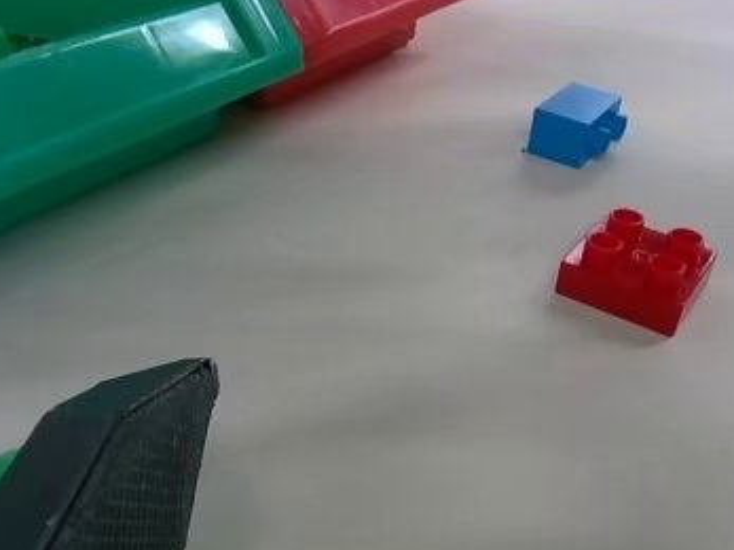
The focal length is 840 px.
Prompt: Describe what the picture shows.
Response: A blue toy brick and a red toy brick lie on a pale surface, with green and red plastic bins at the upper left and a dark gripper finger at the lower left.

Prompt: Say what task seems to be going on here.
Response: The robot or gripper seems to be picking up toy bricks, perhaps to sort them into the coloured bins.

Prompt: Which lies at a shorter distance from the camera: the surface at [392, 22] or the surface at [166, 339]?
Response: The surface at [166, 339] is in front.

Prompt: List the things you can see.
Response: In view are a blue toy brick, a red toy brick, a green bin, a red bin, a dark gripper finger, a bit of something green at the left edge and a pale surface.

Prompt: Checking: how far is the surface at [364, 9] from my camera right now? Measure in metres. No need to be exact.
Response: 0.29 m from the camera.

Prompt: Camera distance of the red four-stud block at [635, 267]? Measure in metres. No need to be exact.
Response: The camera is 0.20 m from the red four-stud block at [635, 267].

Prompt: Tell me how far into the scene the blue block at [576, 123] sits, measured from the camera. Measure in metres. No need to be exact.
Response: 0.27 m, roughly.

